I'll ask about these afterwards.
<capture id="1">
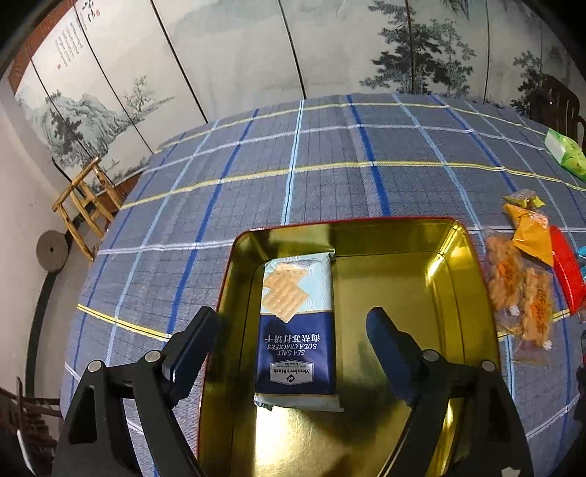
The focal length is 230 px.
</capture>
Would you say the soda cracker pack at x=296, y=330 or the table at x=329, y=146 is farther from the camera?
The table.
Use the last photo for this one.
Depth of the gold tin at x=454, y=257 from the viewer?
14.3 centimetres.
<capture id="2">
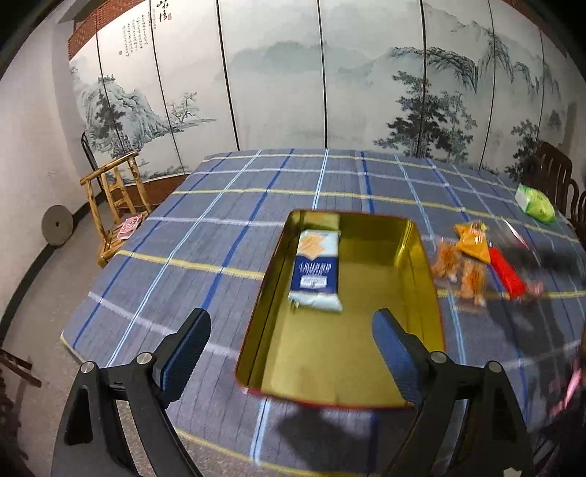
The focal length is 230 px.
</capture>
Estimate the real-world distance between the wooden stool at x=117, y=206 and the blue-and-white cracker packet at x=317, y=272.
127.7 centimetres.
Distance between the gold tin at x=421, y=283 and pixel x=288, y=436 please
21.3 centimetres.
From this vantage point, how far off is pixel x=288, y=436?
14.9 centimetres.
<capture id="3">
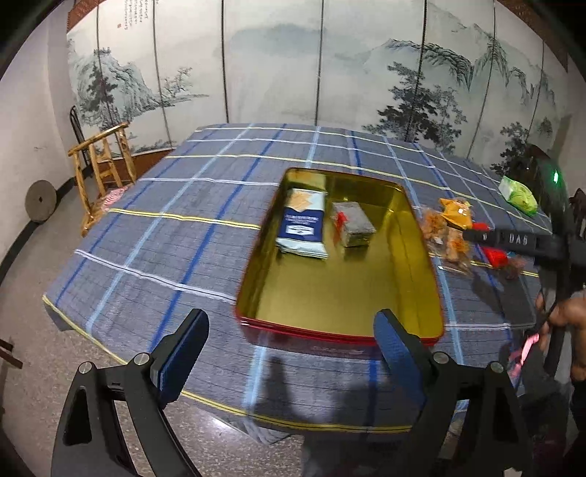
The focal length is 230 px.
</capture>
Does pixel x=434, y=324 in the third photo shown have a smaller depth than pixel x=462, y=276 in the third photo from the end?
Nope.
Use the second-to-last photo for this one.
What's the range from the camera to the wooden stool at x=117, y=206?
98.5 centimetres.
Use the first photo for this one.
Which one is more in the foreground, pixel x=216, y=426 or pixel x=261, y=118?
Pixel x=216, y=426.
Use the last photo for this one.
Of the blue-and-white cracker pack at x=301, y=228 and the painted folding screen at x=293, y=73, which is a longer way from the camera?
The painted folding screen.
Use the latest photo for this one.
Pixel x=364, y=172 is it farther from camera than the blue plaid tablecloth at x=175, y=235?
Yep.
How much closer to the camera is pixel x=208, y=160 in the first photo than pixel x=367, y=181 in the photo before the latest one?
10.8 centimetres.
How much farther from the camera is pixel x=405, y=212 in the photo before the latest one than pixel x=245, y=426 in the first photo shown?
24.1 centimetres.
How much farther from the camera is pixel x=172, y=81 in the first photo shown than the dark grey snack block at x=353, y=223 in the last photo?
47.0 centimetres.
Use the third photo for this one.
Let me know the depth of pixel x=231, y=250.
26.6 centimetres.
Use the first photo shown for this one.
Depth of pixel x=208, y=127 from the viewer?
45.9 centimetres.
